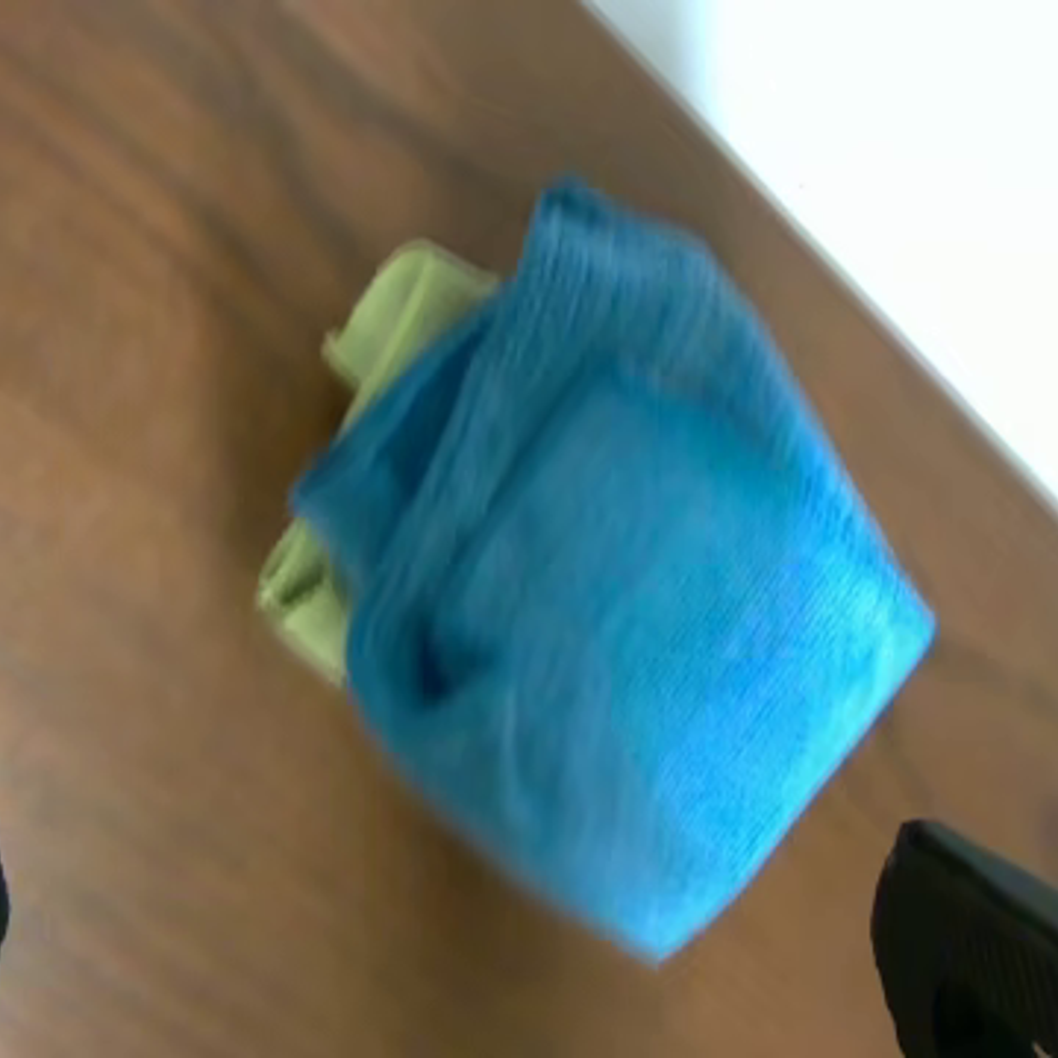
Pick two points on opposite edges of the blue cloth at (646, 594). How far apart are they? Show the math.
Physical size ≈ 14.5 cm
Endpoints: (400, 383), (839, 761)
Apparent size = √((839 − 400)² + (761 − 383)²) = 579 px
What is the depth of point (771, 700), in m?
0.23
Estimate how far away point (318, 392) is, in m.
0.26
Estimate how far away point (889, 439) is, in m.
0.34
